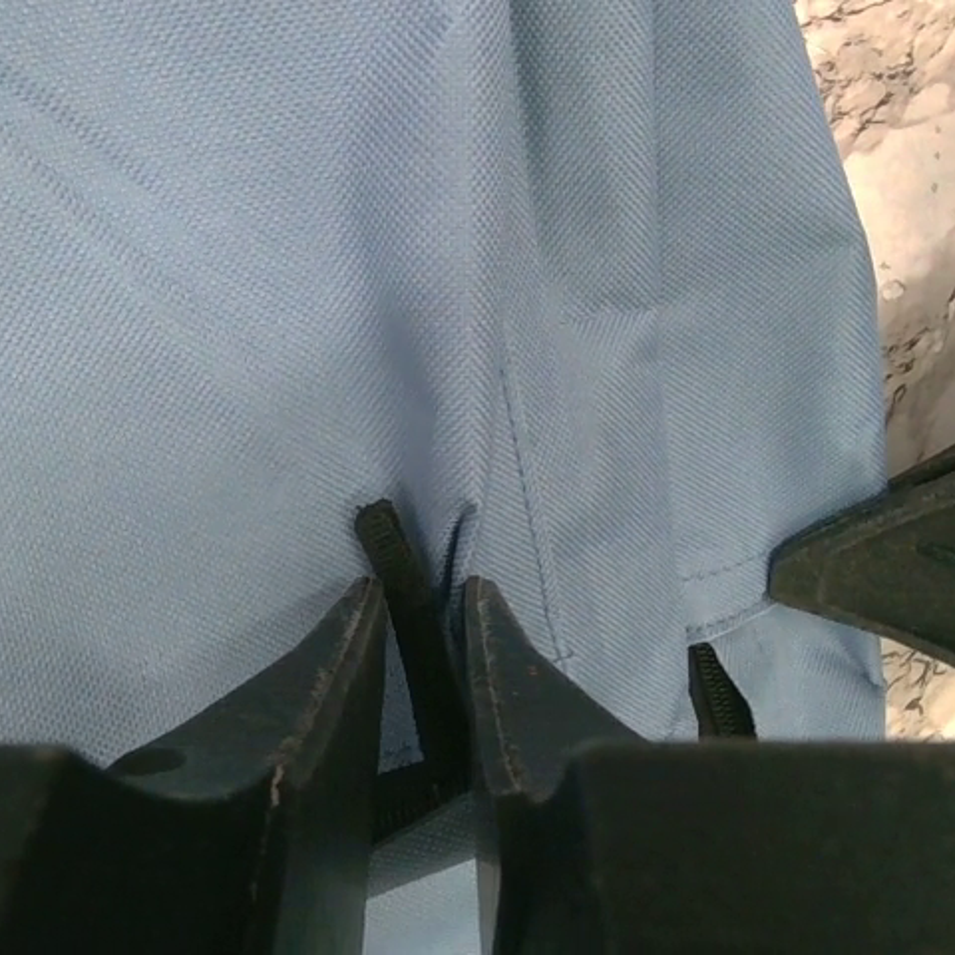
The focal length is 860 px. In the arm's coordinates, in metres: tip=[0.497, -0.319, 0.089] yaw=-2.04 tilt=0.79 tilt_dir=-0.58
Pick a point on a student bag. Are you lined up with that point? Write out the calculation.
Student bag: at (112, 299)
Where the gripper would land if it went straight down: (419, 581)
Offset right in the image ~ -0.053 m
Offset up in the image ~ 0.051 m
Image right, in the arm's axes = (cos(yaw), sin(yaw)) = (cos(-2.04), sin(-2.04)) = (-0.452, -0.892)
Image up, in the arm's axes = (-sin(yaw), cos(yaw)) = (0.892, -0.452)
Move = offset right * image right + offset up * image up = -0.053 * (-0.452, -0.892) + 0.051 * (0.892, -0.452) = (0.069, 0.024) m
Target = tip + move = (0.497, -0.319) + (0.069, 0.024) = (0.566, -0.295) m
Length of the move = sqrt(0.069**2 + 0.024**2) = 0.073 m
Lined up (within 0.02 m)? 0.073 >= 0.02, so no
